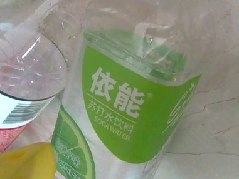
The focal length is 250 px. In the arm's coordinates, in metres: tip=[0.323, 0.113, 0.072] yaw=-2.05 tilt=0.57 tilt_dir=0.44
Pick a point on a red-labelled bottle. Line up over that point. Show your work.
Red-labelled bottle: at (5, 86)
Spot straight below the gripper: (166, 138)
Error right in the image ≈ -0.091 m
Error up in the image ≈ 0.017 m
Image right, in the arm's axes = (cos(yaw), sin(yaw)) = (cos(-2.05), sin(-2.05)) = (-0.461, -0.887)
Image up, in the arm's axes = (-sin(yaw), cos(yaw)) = (0.887, -0.461)
Move = error right × image right + error up × image up = -0.091 × (-0.461, -0.887) + 0.017 × (0.887, -0.461) = (0.057, 0.073) m
Target = tip + move = (0.323, 0.113) + (0.057, 0.073) = (0.380, 0.186) m
Distance to move = √(0.057² + 0.073²) = 0.093 m
Lined up before moving (within 0.02 m)? 0.093 ≥ 0.02, so no
